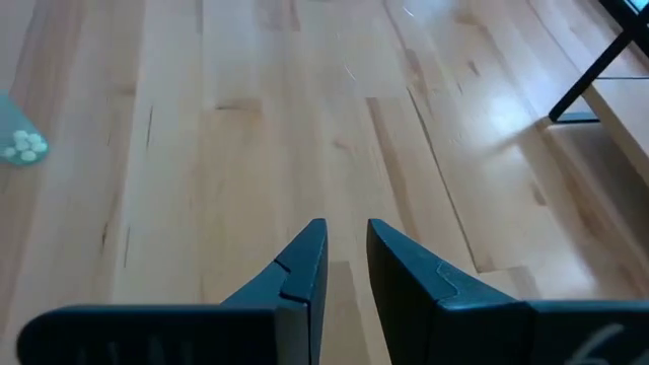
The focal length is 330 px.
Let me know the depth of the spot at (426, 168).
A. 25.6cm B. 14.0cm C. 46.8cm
A

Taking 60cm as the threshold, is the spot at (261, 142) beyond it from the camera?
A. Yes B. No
B

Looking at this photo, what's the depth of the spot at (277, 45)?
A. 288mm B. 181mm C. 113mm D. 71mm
A

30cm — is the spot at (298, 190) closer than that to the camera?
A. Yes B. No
A

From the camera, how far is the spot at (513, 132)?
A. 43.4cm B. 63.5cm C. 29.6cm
C

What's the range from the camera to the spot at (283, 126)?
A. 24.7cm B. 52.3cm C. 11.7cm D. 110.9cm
A

